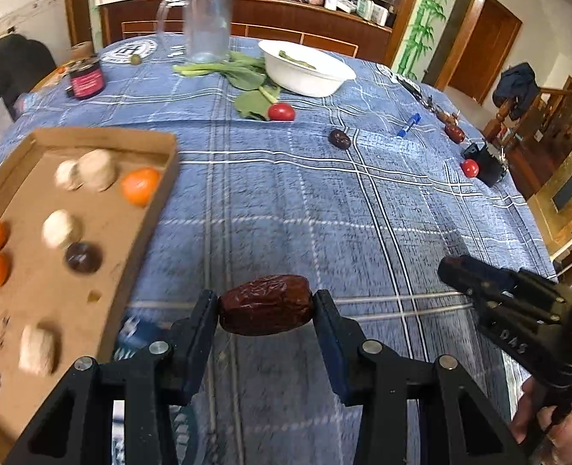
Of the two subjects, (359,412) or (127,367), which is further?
(359,412)

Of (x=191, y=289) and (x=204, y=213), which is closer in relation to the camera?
(x=191, y=289)

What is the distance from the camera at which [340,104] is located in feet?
1.184

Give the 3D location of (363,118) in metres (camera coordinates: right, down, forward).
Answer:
(0.117, -0.167, 0.352)

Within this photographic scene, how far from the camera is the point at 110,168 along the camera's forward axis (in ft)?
0.620

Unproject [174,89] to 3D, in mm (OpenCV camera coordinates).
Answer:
(-156, -204, 311)

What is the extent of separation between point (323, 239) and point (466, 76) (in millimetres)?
4986

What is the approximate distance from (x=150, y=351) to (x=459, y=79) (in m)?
5.091

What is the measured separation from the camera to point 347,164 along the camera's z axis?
282mm

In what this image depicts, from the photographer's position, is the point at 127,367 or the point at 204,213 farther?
the point at 204,213

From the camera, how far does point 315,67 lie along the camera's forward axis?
1.219 feet

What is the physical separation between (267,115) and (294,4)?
2.339 feet

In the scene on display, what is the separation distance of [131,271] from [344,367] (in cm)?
14.5

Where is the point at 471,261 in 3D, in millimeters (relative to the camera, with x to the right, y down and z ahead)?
(156, 24, 179)

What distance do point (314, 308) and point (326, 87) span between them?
13.00 inches

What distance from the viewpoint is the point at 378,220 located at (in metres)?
0.246

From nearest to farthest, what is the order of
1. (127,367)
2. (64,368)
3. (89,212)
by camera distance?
(127,367), (64,368), (89,212)

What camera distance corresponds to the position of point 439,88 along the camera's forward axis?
2.711ft

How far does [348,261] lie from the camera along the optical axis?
21.2 cm

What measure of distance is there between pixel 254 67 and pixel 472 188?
0.386 metres

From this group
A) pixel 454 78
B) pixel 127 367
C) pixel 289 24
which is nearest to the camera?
pixel 127 367

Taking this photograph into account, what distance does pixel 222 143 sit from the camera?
0.856ft

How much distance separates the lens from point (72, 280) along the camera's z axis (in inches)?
5.84
